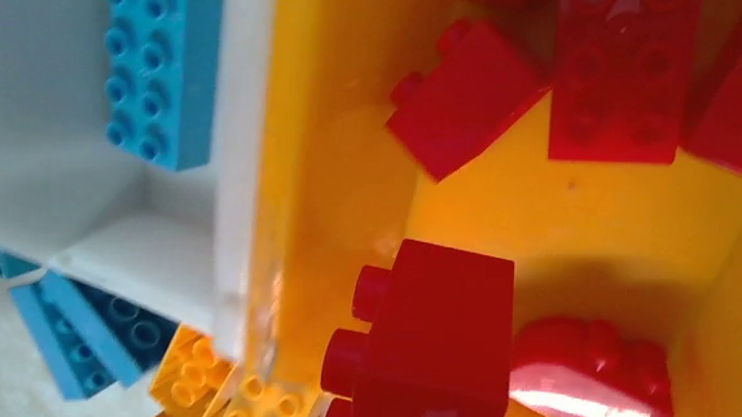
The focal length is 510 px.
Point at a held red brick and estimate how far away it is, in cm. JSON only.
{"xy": [422, 382], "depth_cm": 6.6}
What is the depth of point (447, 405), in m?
0.066
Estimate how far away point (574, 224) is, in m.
0.162
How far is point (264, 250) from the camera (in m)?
0.113
